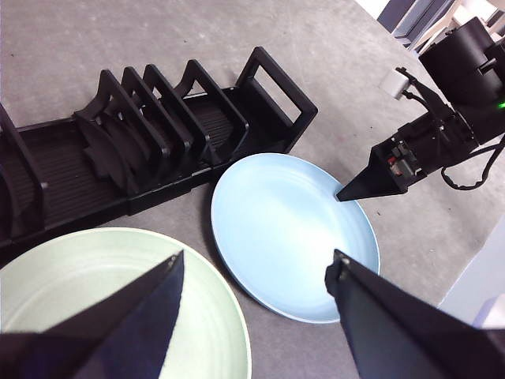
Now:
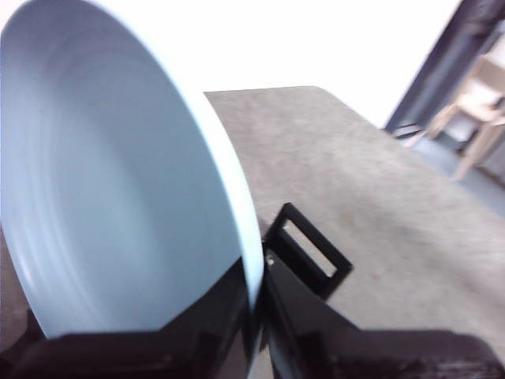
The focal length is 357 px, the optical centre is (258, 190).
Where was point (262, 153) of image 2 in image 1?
[238, 13]
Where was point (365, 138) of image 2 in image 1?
[350, 17]
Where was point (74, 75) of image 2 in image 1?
out of view
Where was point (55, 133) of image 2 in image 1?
out of view
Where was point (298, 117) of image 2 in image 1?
out of view
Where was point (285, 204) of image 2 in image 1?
[255, 48]
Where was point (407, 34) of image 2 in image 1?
out of view
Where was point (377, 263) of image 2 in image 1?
[344, 128]
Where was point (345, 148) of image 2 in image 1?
[327, 23]
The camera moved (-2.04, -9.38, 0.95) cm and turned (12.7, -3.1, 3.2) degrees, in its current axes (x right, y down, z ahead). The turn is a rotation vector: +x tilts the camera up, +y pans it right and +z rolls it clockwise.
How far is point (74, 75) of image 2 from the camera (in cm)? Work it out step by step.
Match in image 1: out of view, so can't triangulate
Estimated depth ≈ 16.6 cm
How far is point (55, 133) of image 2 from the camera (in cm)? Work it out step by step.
Match in image 1: out of view, so can't triangulate
Estimated depth ≈ 19.2 cm
